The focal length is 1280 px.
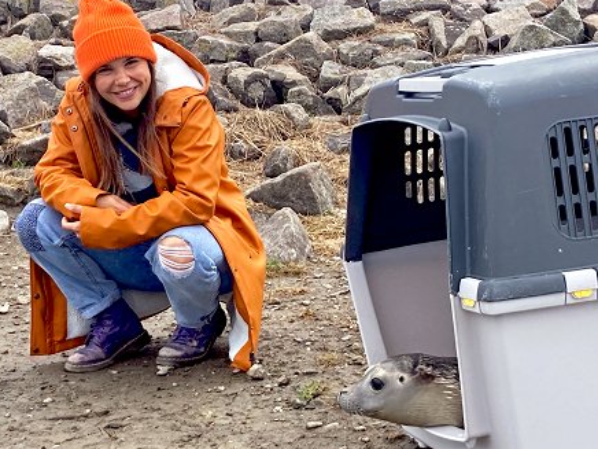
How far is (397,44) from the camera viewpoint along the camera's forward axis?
28.3 feet

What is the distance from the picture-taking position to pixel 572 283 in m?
2.61

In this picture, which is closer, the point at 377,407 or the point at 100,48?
the point at 377,407

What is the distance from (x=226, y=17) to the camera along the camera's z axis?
944cm

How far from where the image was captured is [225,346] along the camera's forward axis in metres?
4.17

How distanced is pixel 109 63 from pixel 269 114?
364 centimetres

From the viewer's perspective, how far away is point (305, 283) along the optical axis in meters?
4.91

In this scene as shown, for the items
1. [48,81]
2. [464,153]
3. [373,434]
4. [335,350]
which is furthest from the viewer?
[48,81]

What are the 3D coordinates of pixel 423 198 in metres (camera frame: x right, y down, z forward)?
(0.33, -0.07, 3.43)

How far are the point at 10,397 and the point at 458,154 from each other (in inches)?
71.9

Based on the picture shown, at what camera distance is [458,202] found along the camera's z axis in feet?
8.78

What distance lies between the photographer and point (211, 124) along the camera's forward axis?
379 centimetres

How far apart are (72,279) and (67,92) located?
580 millimetres

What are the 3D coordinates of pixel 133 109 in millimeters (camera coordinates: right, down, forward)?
(-480, -334, 3735)

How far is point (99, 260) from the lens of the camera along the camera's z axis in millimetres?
3948

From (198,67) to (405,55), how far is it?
15.2ft

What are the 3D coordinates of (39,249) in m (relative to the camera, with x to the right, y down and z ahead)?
(-0.79, 0.08, 3.94)

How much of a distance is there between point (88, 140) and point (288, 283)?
53.0 inches

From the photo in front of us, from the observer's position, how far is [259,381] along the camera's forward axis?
12.6 feet

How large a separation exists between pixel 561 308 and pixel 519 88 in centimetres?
46

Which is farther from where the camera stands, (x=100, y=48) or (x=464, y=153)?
(x=100, y=48)

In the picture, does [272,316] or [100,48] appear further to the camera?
[272,316]

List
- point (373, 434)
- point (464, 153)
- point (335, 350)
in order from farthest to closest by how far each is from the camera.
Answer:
point (335, 350)
point (373, 434)
point (464, 153)
